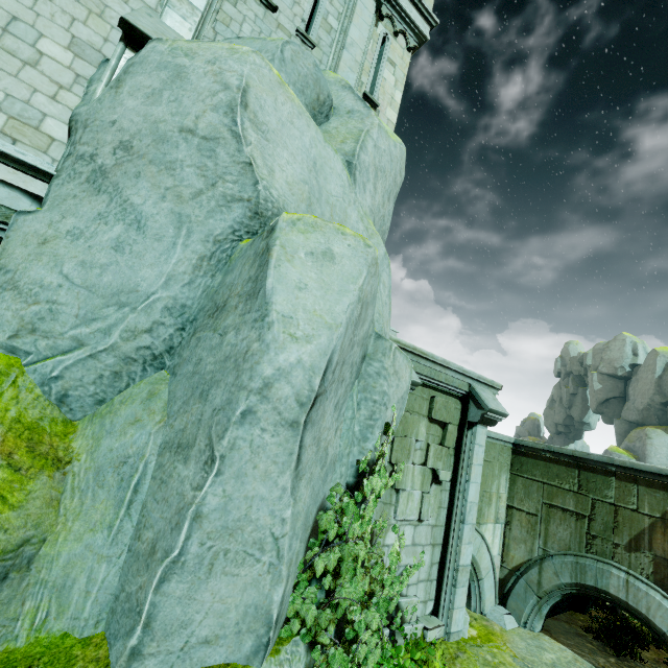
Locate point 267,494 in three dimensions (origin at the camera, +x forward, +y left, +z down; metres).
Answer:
(2.79, 0.55, 1.34)

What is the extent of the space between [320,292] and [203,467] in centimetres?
180

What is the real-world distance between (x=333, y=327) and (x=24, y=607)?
3340 mm

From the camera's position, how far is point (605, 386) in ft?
129

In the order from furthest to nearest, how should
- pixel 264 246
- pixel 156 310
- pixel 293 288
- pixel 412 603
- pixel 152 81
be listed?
1. pixel 412 603
2. pixel 152 81
3. pixel 156 310
4. pixel 264 246
5. pixel 293 288

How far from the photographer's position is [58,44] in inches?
177

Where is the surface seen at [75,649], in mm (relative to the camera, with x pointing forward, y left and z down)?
(2609, 2018, 2467)

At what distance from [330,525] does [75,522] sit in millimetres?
2307

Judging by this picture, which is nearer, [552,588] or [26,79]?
[26,79]

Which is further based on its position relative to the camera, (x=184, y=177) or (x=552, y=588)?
(x=552, y=588)

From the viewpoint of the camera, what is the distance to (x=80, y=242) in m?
3.66

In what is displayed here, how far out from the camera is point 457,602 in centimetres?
764

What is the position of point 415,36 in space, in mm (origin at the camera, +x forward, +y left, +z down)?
(9250, -2269, -8253)

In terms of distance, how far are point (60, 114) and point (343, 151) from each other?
400cm

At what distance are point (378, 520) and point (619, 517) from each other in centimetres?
656

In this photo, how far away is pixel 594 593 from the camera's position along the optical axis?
812cm

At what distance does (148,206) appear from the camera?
3.73 m

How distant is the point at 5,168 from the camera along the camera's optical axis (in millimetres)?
3814

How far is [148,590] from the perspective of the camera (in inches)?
103

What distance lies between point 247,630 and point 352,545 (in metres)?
1.14

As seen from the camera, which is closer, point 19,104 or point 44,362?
point 44,362

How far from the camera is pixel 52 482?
9.84 ft

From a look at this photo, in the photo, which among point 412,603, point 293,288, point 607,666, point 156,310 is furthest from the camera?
point 607,666
